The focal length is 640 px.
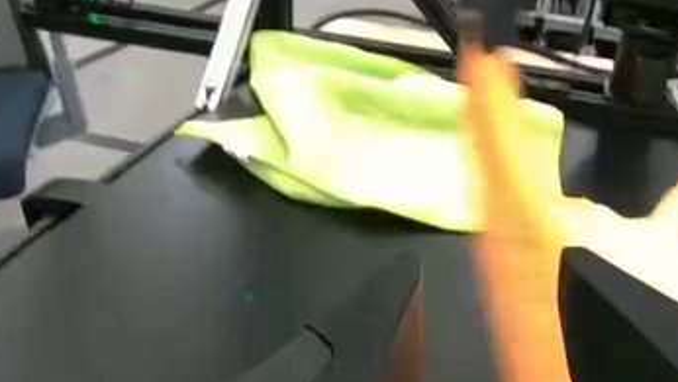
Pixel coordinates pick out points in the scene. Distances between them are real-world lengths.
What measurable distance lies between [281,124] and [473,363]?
0.804 ft

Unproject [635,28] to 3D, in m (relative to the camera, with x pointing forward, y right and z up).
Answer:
(0.512, 0.257, 0.141)

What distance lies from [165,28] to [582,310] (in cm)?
65.5

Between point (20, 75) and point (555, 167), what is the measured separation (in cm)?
130.0

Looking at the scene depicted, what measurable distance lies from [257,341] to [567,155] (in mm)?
299

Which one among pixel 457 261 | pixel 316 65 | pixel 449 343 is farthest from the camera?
pixel 316 65

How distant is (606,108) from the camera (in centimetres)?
53.8

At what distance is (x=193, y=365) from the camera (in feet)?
1.019

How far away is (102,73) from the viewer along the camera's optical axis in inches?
97.32

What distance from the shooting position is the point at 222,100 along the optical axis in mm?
561

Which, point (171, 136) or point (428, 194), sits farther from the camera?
point (171, 136)

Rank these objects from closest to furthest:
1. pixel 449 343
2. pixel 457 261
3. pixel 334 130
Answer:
pixel 449 343 → pixel 457 261 → pixel 334 130

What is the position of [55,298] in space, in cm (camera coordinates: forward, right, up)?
(34.7, -14.2, -5.5)

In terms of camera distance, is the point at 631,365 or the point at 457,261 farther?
the point at 457,261

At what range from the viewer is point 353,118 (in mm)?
514

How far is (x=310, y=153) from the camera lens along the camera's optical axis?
448 mm

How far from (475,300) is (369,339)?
0.949 ft

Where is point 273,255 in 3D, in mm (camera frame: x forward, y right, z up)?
(381, -37, -37)

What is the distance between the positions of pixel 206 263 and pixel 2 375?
0.108 m

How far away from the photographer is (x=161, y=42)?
0.676 meters

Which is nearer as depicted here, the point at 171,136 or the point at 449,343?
the point at 449,343

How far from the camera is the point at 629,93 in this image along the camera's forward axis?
537 mm

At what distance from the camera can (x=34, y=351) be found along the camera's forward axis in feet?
1.044
